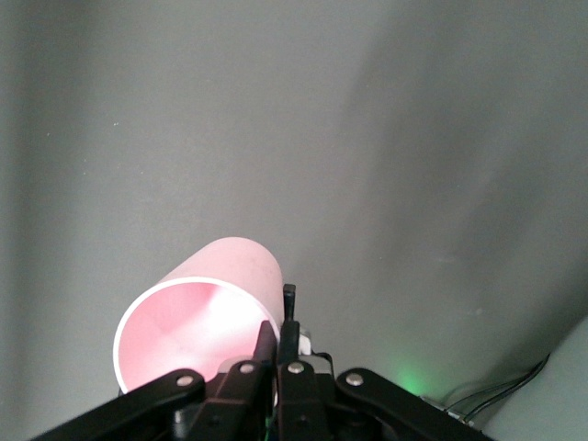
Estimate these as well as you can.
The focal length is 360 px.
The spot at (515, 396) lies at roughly 73.9 cm from the camera.
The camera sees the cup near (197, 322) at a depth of 21.0 cm.
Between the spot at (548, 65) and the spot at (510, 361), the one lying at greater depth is the spot at (510, 361).
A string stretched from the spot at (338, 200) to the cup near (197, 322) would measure 42.1 cm.
